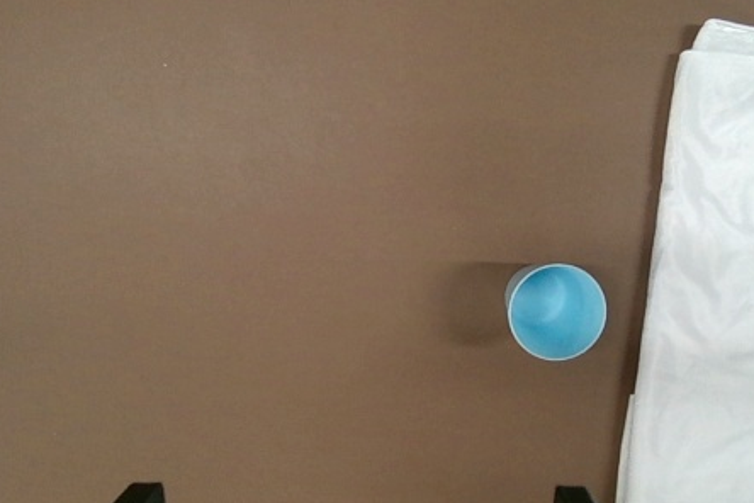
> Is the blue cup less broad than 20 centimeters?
Yes
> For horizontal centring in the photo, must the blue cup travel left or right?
Left
